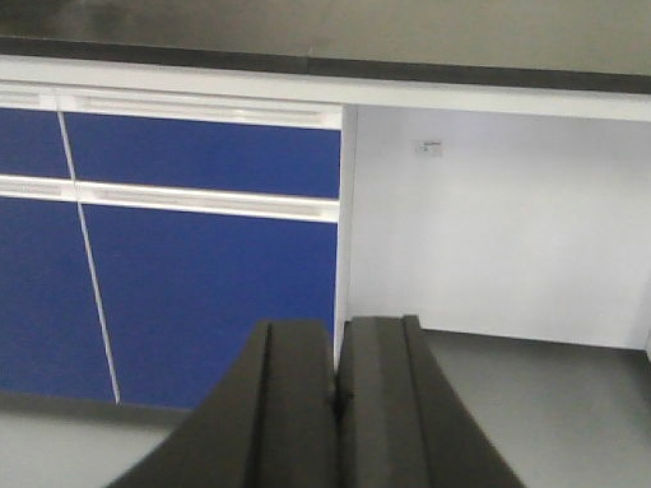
camera range to the surface at <196, 444> (centimeters) = 7.9
the surface at <614, 156>/the surface at <191, 428> closer to camera = surface at <191, 428>
the surface at <144, 389> depth estimate (centimeters) = 113.6
